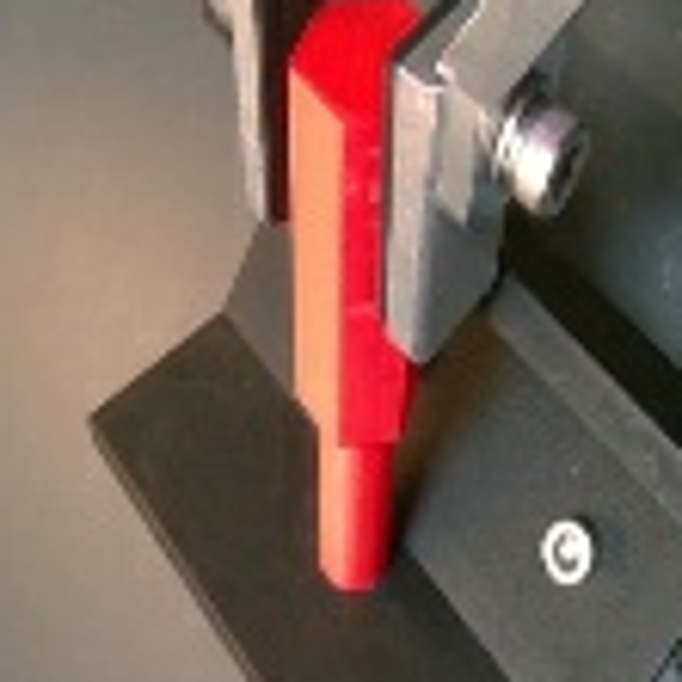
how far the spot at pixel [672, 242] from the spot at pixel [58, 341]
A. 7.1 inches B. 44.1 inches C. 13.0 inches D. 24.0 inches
A

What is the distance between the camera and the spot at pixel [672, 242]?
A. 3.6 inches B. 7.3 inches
B

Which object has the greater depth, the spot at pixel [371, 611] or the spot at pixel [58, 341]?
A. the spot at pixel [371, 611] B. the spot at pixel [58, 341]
B

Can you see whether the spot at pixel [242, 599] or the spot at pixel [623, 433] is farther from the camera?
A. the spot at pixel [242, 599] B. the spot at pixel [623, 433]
A

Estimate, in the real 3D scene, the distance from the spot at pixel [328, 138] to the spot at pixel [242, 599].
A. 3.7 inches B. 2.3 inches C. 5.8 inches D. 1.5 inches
A

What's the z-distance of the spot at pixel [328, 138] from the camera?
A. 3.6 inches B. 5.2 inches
B

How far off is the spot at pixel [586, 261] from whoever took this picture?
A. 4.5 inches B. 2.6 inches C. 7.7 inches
C

